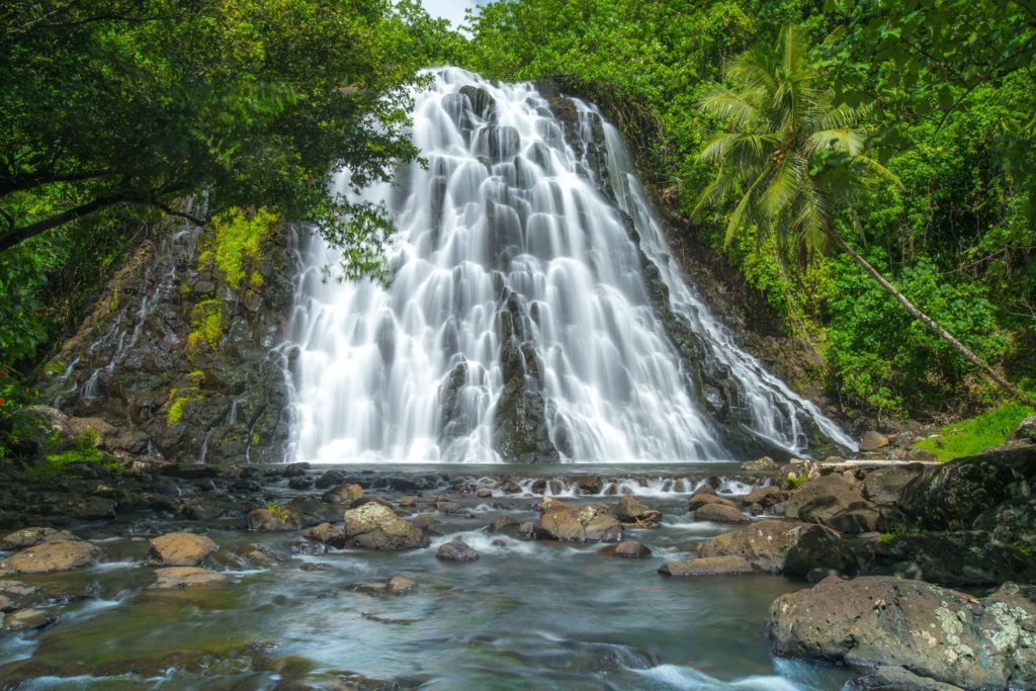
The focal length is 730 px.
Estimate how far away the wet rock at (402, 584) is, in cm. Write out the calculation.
Endpoints: (385, 585), (416, 585)
Real size ≈ 35.4 cm
Size in pixels = 416 - 385 = 31 px
Distance from the camera = focal length * real size / size in pixels = 730 * 35.4 / 31 = 833.6 cm
